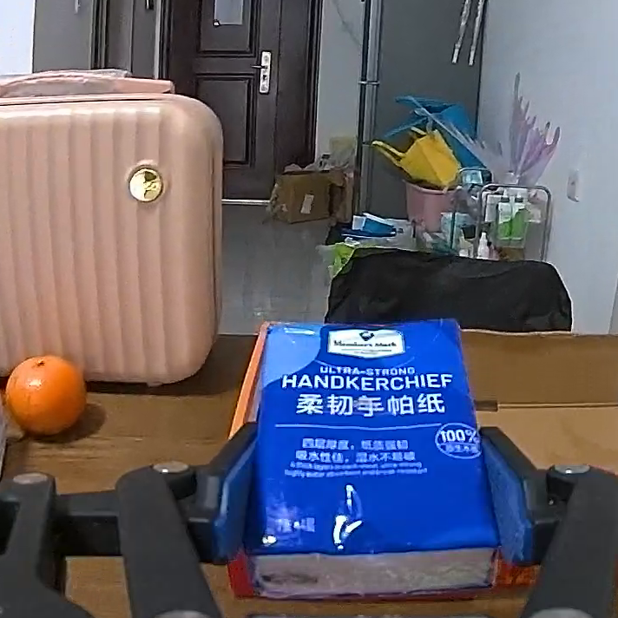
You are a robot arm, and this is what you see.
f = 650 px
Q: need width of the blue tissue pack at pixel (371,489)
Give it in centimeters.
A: about 4.8 cm
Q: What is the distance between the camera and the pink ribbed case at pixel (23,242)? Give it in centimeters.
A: about 45.4 cm
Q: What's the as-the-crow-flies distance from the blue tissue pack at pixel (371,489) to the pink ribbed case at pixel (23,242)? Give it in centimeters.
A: about 43.2 cm
